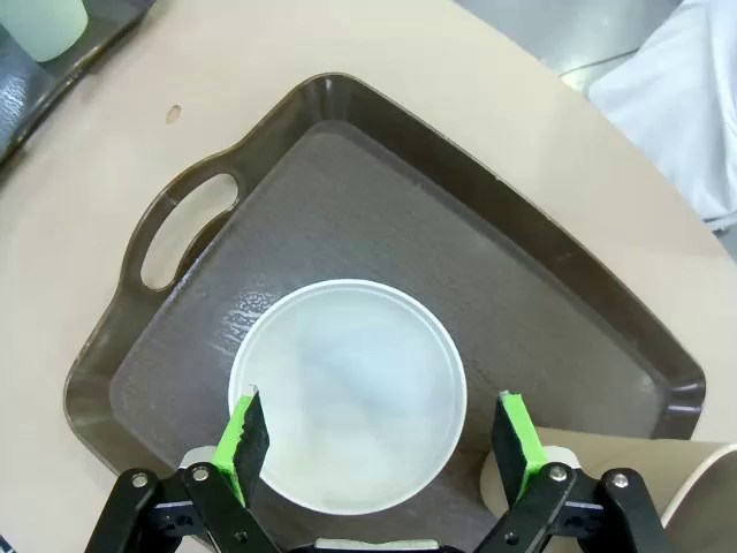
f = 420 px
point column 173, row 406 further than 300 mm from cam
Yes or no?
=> No
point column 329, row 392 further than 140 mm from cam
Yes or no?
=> Yes
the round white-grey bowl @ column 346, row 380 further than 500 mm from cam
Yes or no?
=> No
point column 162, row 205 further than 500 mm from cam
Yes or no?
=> No
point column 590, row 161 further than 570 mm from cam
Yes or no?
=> No
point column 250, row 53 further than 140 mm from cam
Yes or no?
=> Yes
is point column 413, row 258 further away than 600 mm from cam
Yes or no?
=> No
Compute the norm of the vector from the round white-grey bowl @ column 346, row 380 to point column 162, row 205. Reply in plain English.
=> The Euclidean distance from the round white-grey bowl @ column 346, row 380 to point column 162, row 205 measures 142 mm.
